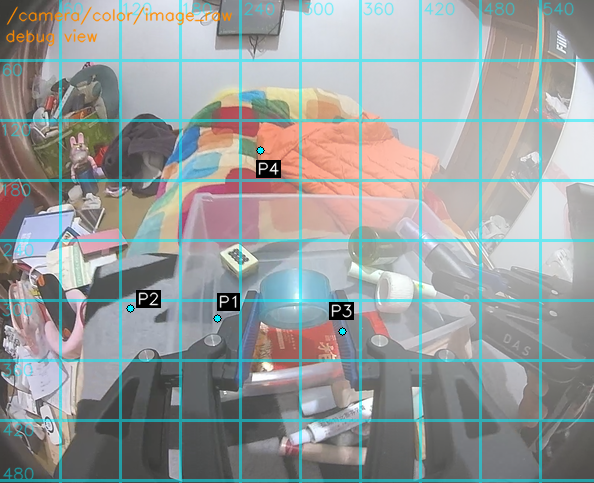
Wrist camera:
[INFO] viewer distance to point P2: 17 centimetres
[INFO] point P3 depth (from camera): 9 centimetres
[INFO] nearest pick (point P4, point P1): point P1
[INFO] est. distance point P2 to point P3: 20 centimetres
